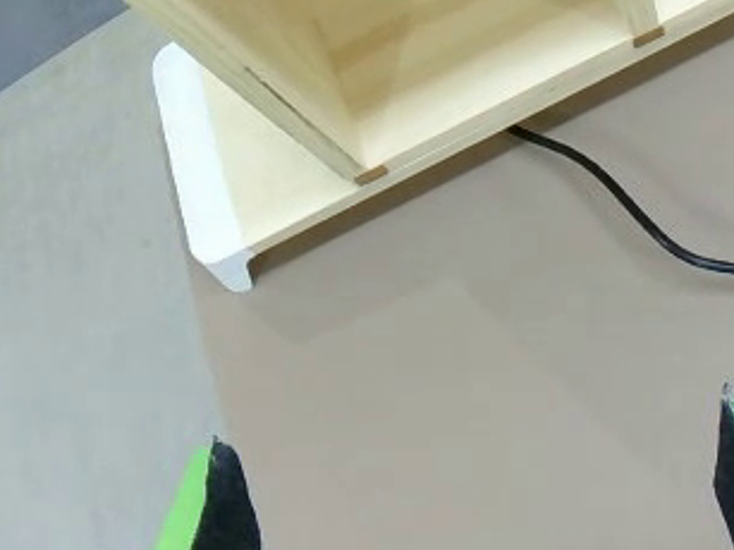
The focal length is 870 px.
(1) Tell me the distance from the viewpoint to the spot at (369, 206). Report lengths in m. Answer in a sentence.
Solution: I'd estimate 0.597m.
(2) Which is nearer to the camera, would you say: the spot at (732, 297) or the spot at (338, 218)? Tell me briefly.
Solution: The spot at (732, 297), it seems.
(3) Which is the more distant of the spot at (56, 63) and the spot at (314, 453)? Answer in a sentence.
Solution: The farther one is the spot at (56, 63).
